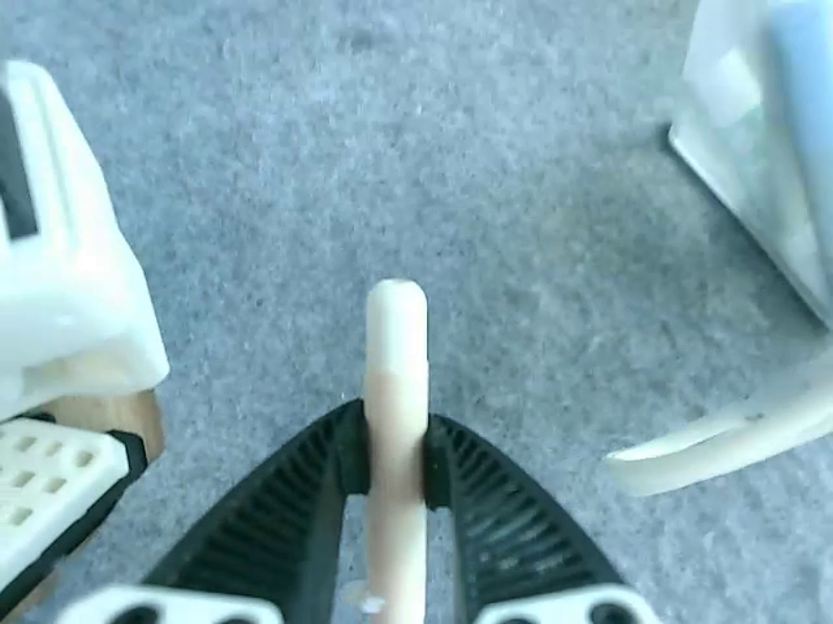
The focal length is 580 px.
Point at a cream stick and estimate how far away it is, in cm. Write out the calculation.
Location: (395, 377)
Opposite edges: (370, 451), (422, 451)
Size in the image = 422 − 370 = 52 px
True size ≈ 1.1 cm
Distance from the camera = focal length × true size / size in the image = 580 × 1.1 / 52 = 12.3 cm
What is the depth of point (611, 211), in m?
0.257
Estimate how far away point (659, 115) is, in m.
0.285
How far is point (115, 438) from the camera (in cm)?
18.3
